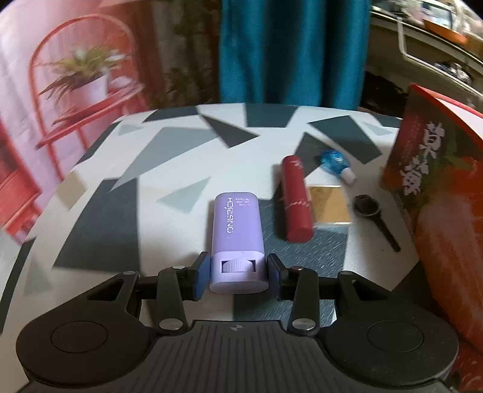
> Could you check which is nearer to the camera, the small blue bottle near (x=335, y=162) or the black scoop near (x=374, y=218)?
the black scoop
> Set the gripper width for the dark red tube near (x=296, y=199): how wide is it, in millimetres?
22 millimetres
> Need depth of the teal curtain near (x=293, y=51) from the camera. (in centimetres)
33.2 centimetres
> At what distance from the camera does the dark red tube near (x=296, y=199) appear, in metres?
0.195 metres
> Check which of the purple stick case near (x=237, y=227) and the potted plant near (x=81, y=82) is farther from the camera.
the potted plant
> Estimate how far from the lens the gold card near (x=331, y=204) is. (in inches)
8.4 inches
